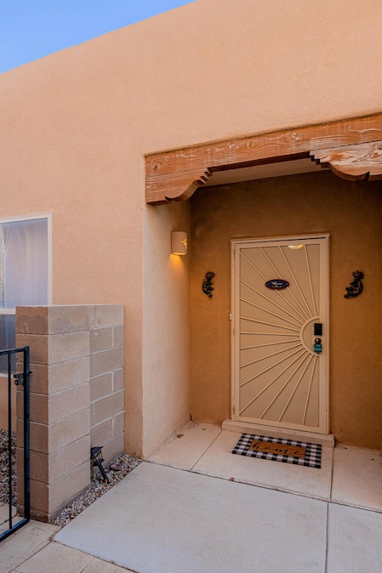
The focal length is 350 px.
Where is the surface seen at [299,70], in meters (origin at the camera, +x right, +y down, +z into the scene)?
(0.84, -1.66, 2.75)

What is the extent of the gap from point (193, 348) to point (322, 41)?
3209mm

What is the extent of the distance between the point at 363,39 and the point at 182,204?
216 centimetres

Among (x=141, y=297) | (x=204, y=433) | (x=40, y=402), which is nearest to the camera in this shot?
(x=40, y=402)

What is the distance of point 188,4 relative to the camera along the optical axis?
3.19 meters

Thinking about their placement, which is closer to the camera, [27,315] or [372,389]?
[27,315]

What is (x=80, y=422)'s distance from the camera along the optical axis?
2603mm

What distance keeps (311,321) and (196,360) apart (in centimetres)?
143

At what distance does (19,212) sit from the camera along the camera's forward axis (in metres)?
3.94

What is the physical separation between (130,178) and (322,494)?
10.3 feet

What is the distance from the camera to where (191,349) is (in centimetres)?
426

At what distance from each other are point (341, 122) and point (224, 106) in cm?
96

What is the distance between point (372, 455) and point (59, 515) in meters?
2.87

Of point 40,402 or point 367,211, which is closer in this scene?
point 40,402

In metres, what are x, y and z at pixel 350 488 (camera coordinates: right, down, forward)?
(1.29, 1.64, 2.73)

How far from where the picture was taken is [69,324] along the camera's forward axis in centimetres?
254

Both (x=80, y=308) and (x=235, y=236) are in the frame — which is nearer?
(x=80, y=308)

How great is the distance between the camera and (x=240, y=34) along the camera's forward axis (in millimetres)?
2975

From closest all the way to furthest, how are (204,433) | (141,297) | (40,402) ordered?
(40,402) → (141,297) → (204,433)

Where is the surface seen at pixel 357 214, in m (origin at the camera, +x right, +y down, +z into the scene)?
(1.72, -0.73, 3.61)

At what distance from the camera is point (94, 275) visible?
345 cm

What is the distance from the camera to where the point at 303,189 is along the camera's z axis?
3.82 metres

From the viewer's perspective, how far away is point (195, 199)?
4325 mm
